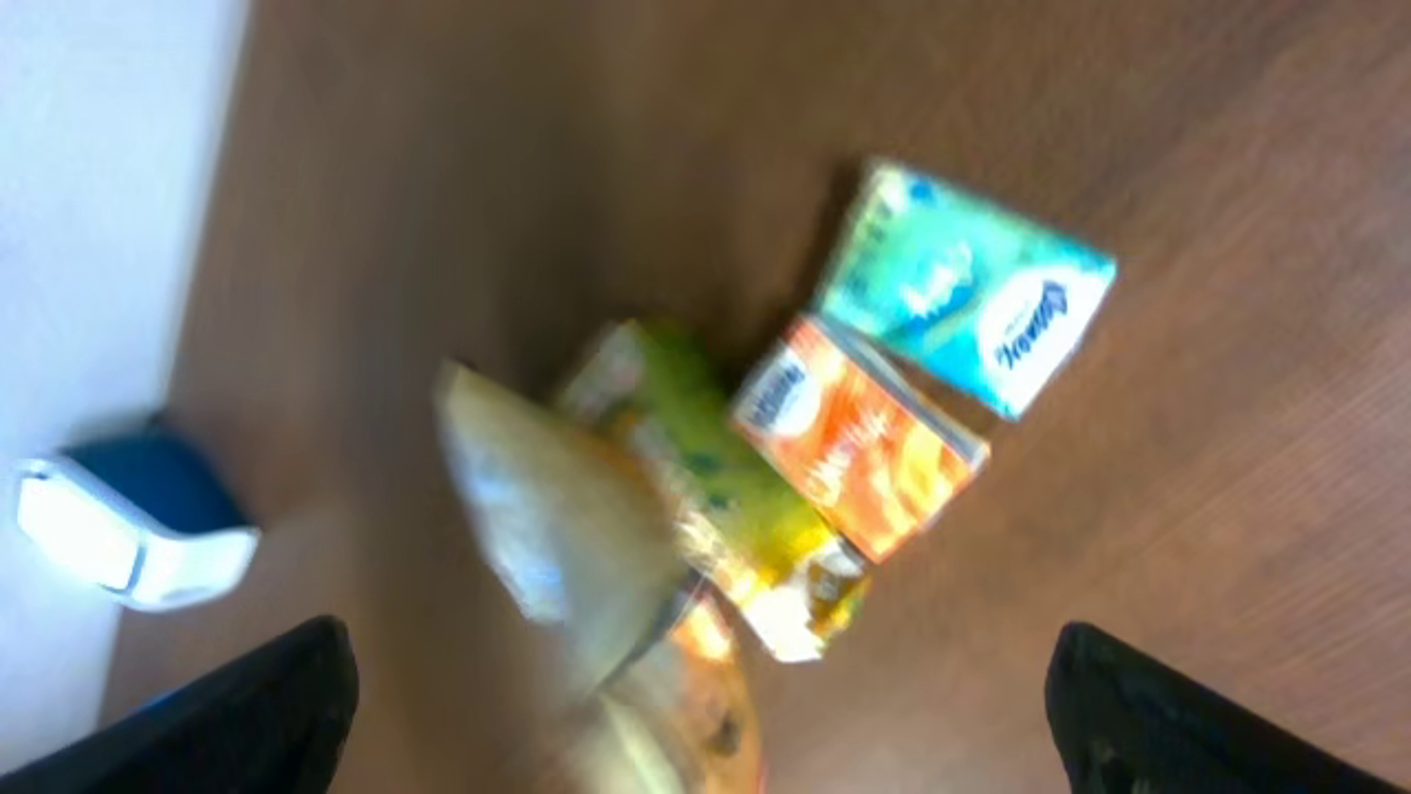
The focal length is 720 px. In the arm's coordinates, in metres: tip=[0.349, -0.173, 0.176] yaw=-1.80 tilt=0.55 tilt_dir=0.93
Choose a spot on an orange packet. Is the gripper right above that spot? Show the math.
Orange packet: at (860, 442)
Where the gripper would land: (944, 413)
Gap right in the picture ≈ -0.024 m
Gap up in the picture ≈ -0.012 m
Picture right, in the arm's axes = (cos(yaw), sin(yaw)) = (cos(-1.80), sin(-1.80)) = (-0.227, -0.974)
Picture up, in the arm's axes = (-sin(yaw), cos(yaw)) = (0.974, -0.227)
Move = gap right * picture right + gap up * picture up = -0.024 * (-0.227, -0.974) + (-0.012) * (0.974, -0.227) = (-0.006, 0.026) m
Target = tip + move = (0.349, -0.173) + (-0.006, 0.026) = (0.343, -0.147) m
Distance to move = sqrt((-0.006)^2 + 0.026^2) = 0.027 m
Lined up (within 0.02 m)? 0.027 >= 0.02, so no
